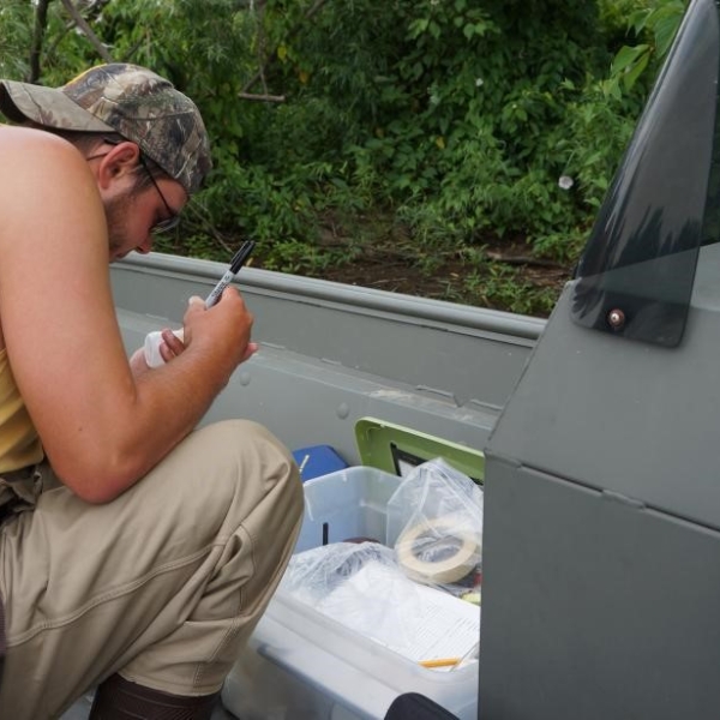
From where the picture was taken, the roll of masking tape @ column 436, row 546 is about 201.8 centimetres away.
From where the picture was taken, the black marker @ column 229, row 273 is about 202.2 centimetres away.
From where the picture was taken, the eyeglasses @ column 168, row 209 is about 182.0 centimetres away.
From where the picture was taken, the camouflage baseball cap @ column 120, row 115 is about 176.5 centimetres away.
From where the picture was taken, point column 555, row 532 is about 149.6 centimetres away.
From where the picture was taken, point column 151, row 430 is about 165.6 centimetres away.
